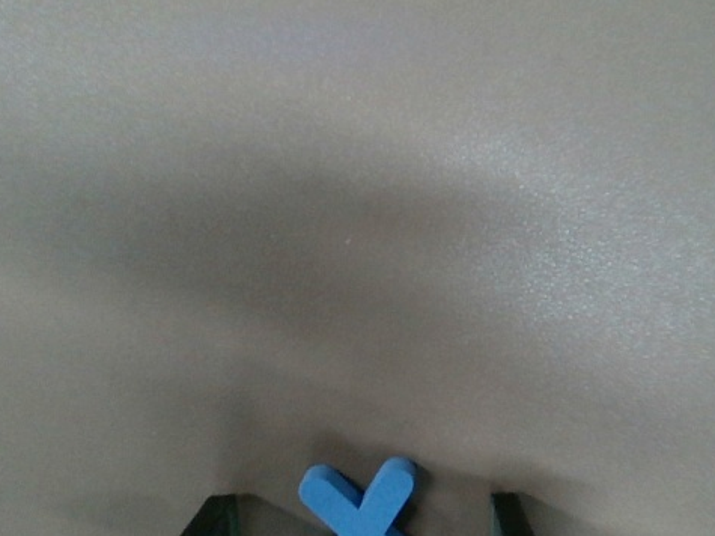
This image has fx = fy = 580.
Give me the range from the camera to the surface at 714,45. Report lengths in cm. Roughly 13.3 cm.
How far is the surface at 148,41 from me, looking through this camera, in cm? Maybe 14.6 cm.
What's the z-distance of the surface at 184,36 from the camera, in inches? The camera is 5.7 in from the surface at 184,36.
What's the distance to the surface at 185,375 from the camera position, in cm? Somewhere near 15.0 cm.
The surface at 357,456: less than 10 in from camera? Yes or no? yes
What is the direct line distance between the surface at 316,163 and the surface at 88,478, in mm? Roughly 101 mm.
